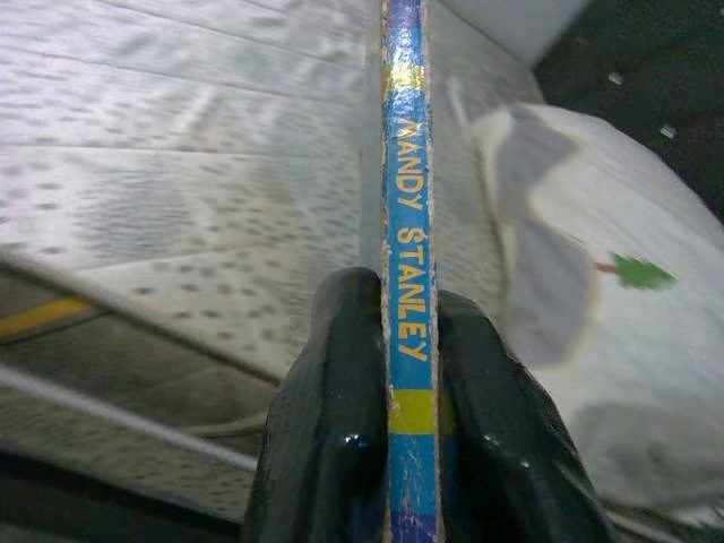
In this image, the depth of the spot at (216, 380) is roughly 291 mm.
Measured from the camera, the spot at (75, 300) is 265 mm away.
Out of the spot at (666, 509) and the spot at (57, 106), closest to the camera is the spot at (57, 106).
The difference in camera distance, the spot at (97, 34) minus the spot at (454, 336), is 335 mm.
Relative to the camera, the spot at (411, 350) sits at a depth of 64 mm.
